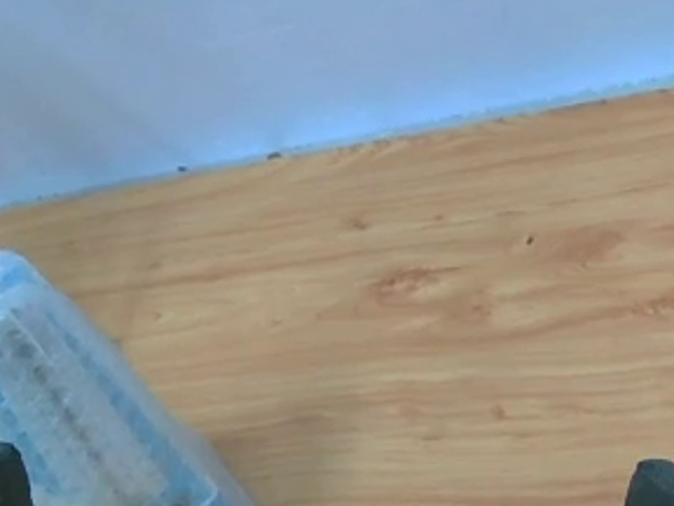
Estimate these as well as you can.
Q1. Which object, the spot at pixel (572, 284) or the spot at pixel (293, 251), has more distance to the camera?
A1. The spot at pixel (293, 251)

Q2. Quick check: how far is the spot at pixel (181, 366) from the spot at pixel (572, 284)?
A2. 24.8 cm

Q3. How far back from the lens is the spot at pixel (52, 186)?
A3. 84.8 cm

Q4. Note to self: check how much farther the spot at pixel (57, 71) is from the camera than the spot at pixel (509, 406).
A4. 23.0 cm

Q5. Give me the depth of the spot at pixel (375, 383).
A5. 58.2 cm

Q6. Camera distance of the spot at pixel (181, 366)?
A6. 63.9 cm

